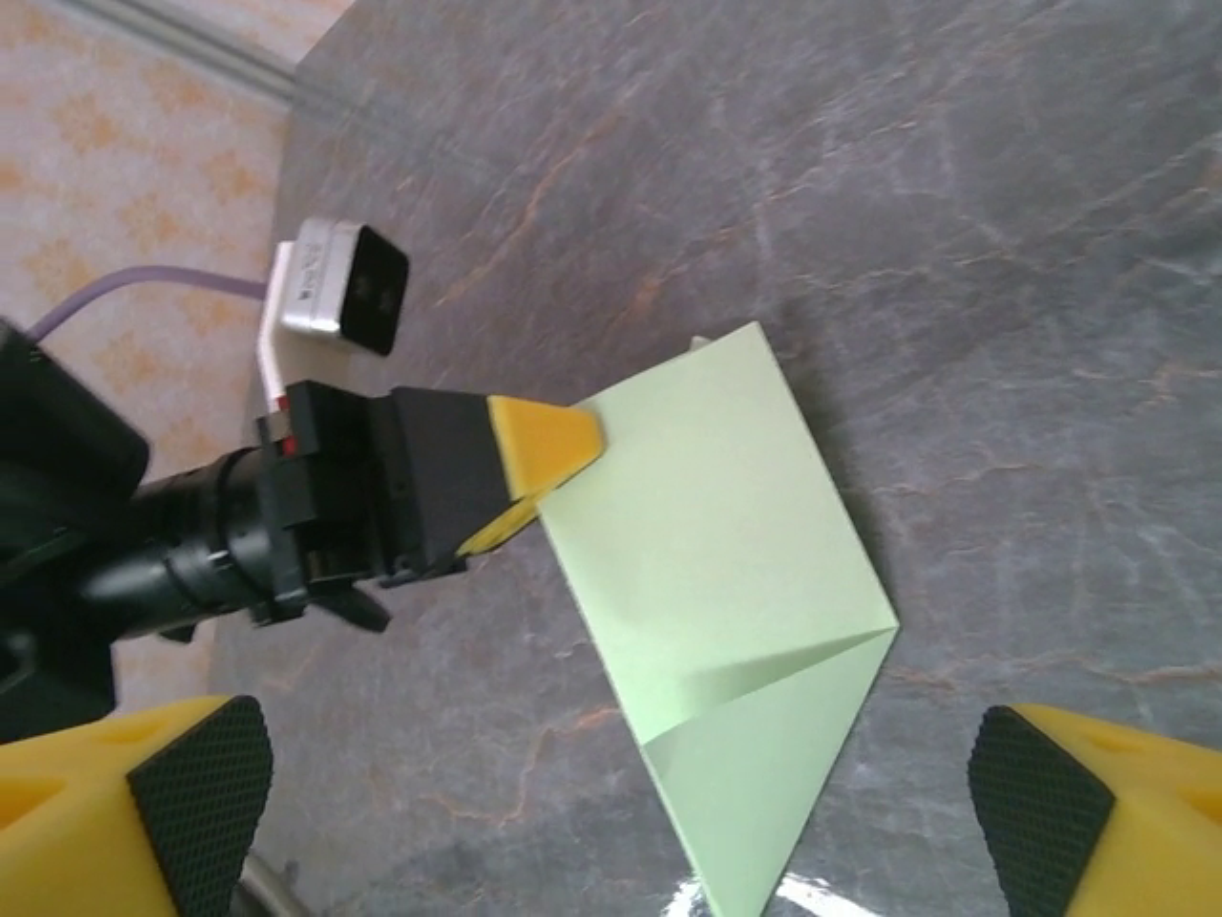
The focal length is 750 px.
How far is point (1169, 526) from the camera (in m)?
0.176
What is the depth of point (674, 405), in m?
0.257
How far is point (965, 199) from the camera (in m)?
0.224
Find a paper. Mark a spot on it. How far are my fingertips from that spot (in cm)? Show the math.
Where the fingertips would meet: pixel (621, 733), depth ≈ 9.3 cm
Paper: pixel (736, 606), depth ≈ 24.1 cm
Ahead = object depth - fingertip depth = 24.1 - 9.3 = 14.8 cm
Right of the fingertips ≈ 3.7 cm
Down from the fingertips ≈ 1.5 cm
Straight-line distance = √(ahead² + right² + down²) = √(14.8² + 3.7² + 1.5²) = 15.3 cm
